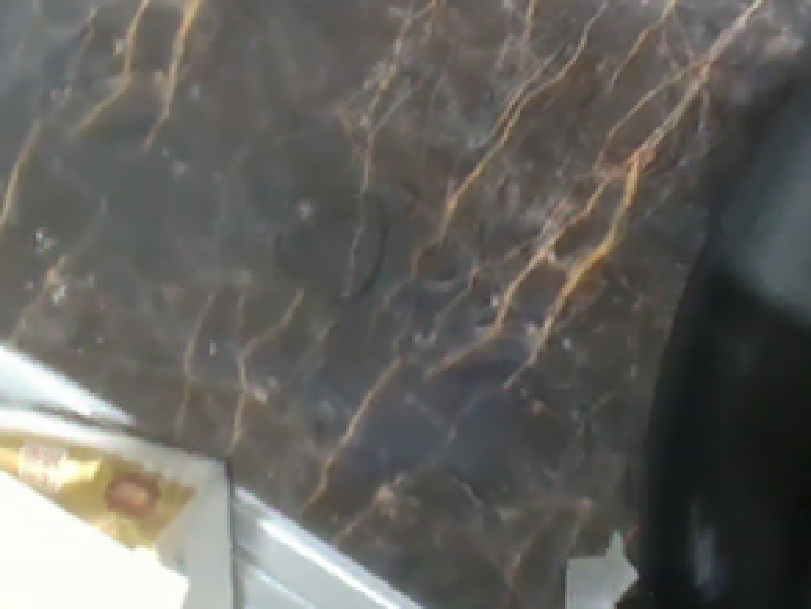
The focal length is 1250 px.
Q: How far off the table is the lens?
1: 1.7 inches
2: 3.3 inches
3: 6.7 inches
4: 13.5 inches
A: 4
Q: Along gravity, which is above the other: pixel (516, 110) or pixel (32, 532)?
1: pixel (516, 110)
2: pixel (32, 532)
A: 2
